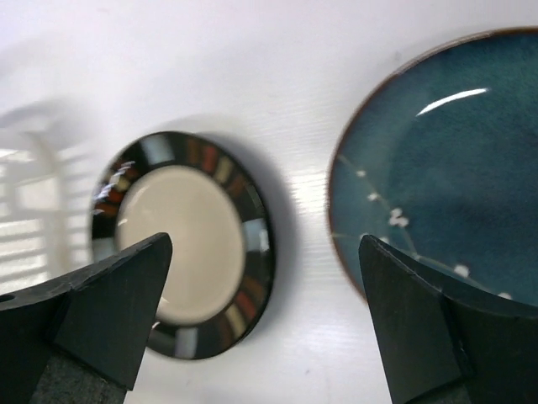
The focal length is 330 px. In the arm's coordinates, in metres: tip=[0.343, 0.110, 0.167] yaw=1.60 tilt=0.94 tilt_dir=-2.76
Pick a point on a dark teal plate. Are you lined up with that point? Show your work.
Dark teal plate: at (434, 174)
Spot straight below the gripper: (334, 223)
Offset right in the image ≈ 0.068 m
Offset up in the image ≈ 0.037 m
Image right, in the arm's axes = (cos(yaw), sin(yaw)) = (cos(1.60), sin(1.60)) = (-0.029, 1.000)
Image up, in the arm's axes = (-sin(yaw), cos(yaw)) = (-1.000, -0.029)
Move = offset right * image right + offset up * image up = 0.068 * (-0.029, 1.000) + 0.037 * (-1.000, -0.029) = (-0.039, 0.067) m
Goal = tip + move = (0.343, 0.110) + (-0.039, 0.067) = (0.304, 0.177) m
Distance to move = sqrt((-0.039)^2 + 0.067^2) = 0.078 m
Lined up (within 0.02 m)? 0.078 >= 0.02, so no
